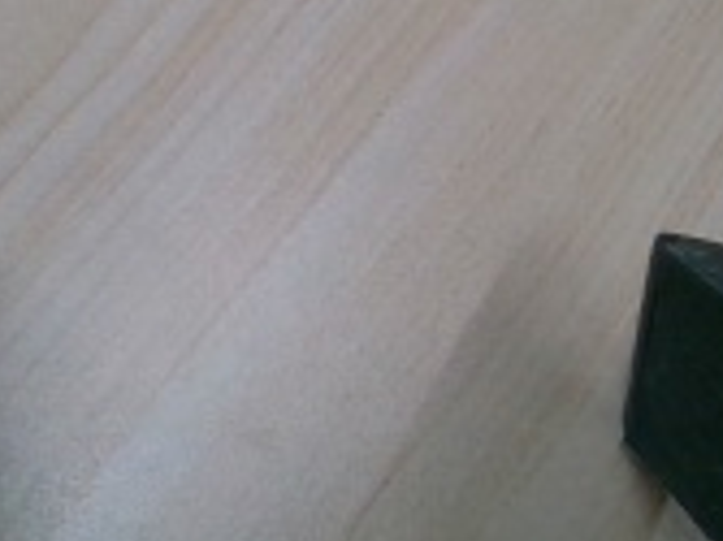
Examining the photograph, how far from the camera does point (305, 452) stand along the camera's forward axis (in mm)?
106

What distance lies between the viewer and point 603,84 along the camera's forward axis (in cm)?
13.5

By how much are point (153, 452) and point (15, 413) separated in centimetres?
1.6

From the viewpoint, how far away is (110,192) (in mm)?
115

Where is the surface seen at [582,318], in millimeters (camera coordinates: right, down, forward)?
(25, 6, 119)

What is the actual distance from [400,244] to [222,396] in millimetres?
30

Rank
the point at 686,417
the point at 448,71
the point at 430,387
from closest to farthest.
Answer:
1. the point at 686,417
2. the point at 430,387
3. the point at 448,71

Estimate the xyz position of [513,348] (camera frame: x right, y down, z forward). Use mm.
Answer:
(17, 9, 116)

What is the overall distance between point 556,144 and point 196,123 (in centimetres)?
4.7

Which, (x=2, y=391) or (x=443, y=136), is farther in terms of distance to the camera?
(x=443, y=136)

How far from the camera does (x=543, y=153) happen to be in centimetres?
12.9

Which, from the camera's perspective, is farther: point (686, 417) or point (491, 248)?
point (491, 248)

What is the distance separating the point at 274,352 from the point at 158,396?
0.014m

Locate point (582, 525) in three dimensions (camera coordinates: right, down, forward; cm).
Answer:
(2.3, 2.7, 10.8)

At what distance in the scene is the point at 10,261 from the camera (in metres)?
0.109

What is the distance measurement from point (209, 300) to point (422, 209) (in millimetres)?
30

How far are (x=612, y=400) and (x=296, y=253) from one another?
0.131ft

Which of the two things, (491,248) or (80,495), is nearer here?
(80,495)

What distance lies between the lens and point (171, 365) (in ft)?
0.351

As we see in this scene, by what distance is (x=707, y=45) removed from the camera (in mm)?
141

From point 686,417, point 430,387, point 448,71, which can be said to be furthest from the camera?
point 448,71

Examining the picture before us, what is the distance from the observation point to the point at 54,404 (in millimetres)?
103

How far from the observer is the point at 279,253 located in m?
0.116
